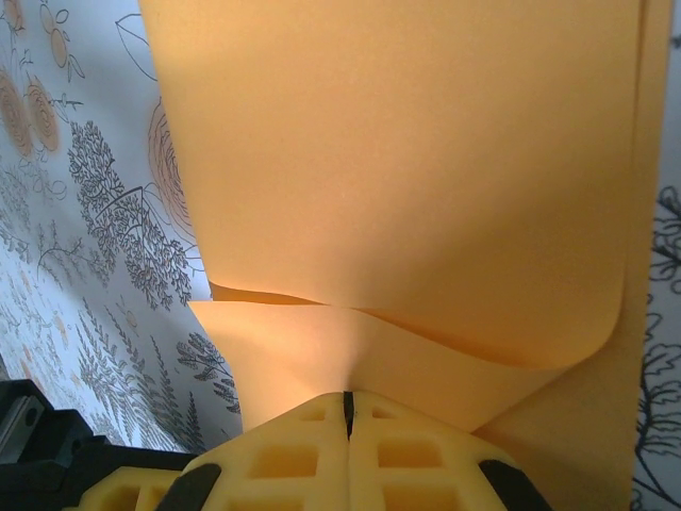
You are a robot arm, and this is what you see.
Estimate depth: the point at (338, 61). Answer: 70 mm or so.
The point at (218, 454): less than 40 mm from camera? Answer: no
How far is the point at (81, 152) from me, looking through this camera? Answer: It's 154 mm away.
